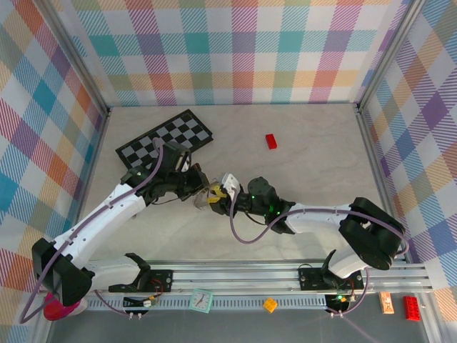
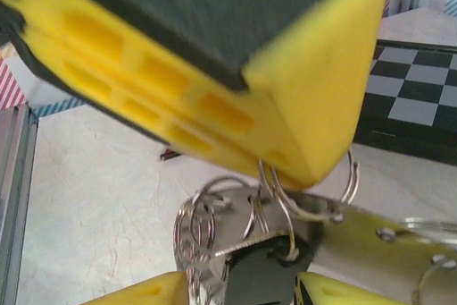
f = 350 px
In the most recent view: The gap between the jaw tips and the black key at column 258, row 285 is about 0.008 m.
